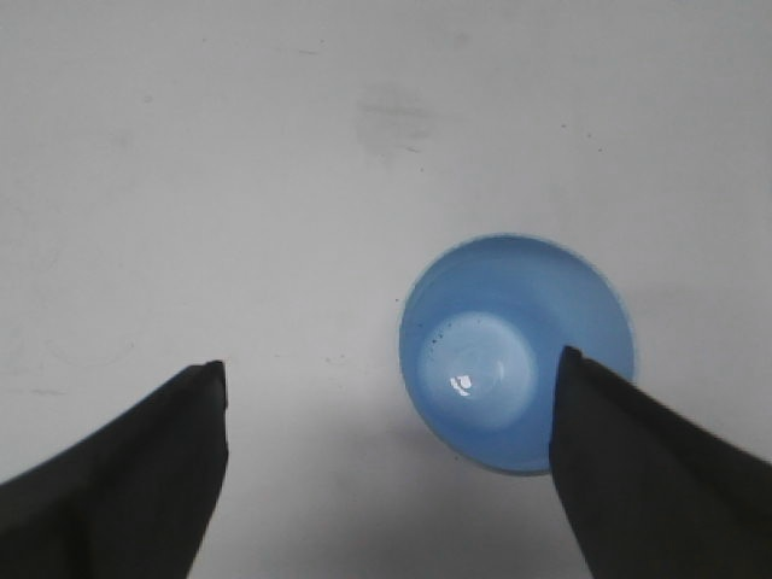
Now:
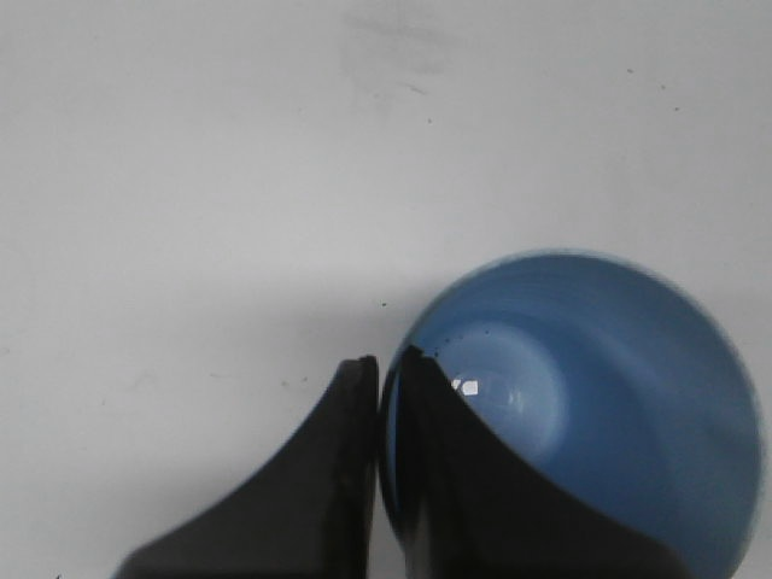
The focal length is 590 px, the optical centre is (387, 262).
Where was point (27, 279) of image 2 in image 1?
[145, 296]
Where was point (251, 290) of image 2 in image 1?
[301, 294]
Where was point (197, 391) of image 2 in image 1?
[266, 368]
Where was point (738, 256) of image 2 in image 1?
[657, 249]
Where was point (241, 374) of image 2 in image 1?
[297, 354]
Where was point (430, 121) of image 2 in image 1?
[421, 169]
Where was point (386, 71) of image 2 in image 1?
[388, 138]
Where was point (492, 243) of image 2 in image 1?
hidden
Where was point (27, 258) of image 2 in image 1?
[145, 282]
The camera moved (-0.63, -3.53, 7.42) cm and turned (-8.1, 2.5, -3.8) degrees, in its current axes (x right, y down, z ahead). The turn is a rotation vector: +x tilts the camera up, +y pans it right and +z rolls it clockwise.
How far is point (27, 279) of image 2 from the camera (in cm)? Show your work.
Same point in image 1: (145, 296)
Lens distortion: small
With the camera's turn undone = (145, 296) rotated by (8.1, -2.5, 3.8) degrees = (114, 195)
Parallax in x = 114 − 27 = 87 px
Pixels from centre = 114 − 387 = -273 px
Depth = (focal length × move right − pixels from centre × move ahead) ÷ parallax = (590 × (-0.63) − (-273) × 7.42) ÷ 87 = (-371.7 − (-2025.66)) ÷ 87 = 1653.96 ÷ 87 = 19.0 cm
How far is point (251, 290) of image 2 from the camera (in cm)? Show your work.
Same point in image 1: (301, 294)
Lens distortion: small
With the camera's turn undone = (301, 294) rotated by (8.1, -2.5, 3.8) degrees = (275, 204)
Parallax in y = 204 − 290 = -86 px
Pixels from centre = 204 − 262 = -58 px
Depth = (focal length × move down − pixels from centre × move ahead) ÷ parallax = (590 × (-3.53) − (-58) × 7.42) ÷ (-86) = (-2082.7 − (-430.36)) ÷ (-86) = -1652.34 ÷ (-86) = 19.2 cm
